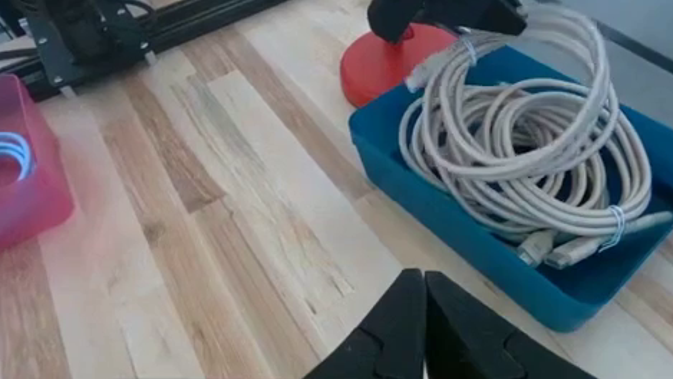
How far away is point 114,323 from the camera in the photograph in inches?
15.66

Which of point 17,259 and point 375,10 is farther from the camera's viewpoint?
point 17,259

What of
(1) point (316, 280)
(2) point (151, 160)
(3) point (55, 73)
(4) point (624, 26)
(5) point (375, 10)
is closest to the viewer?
(5) point (375, 10)

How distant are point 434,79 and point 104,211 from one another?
34.5 centimetres

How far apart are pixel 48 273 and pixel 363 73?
364 millimetres

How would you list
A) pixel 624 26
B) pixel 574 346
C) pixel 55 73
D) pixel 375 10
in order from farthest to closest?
pixel 624 26
pixel 55 73
pixel 574 346
pixel 375 10

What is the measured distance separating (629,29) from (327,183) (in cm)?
212.9

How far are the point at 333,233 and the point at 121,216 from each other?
214 millimetres

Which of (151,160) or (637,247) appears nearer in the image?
(637,247)

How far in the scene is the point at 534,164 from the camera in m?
0.33

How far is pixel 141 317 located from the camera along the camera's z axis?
39.7 cm

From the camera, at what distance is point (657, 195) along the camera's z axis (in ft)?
1.26

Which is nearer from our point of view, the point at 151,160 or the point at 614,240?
the point at 614,240

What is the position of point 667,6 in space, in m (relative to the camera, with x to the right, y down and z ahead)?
(1.544, -0.855, 2.048)

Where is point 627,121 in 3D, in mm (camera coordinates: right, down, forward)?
(246, -58, 372)

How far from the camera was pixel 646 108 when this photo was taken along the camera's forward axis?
1656 millimetres

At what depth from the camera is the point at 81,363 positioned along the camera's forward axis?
37.9 cm

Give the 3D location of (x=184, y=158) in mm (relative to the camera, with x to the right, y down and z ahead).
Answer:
(-161, -32, 515)

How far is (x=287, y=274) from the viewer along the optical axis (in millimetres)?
402

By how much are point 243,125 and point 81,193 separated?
178 mm

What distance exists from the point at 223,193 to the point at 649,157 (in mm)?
395

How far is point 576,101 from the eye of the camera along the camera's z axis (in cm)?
38.6

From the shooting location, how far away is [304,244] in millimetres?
419
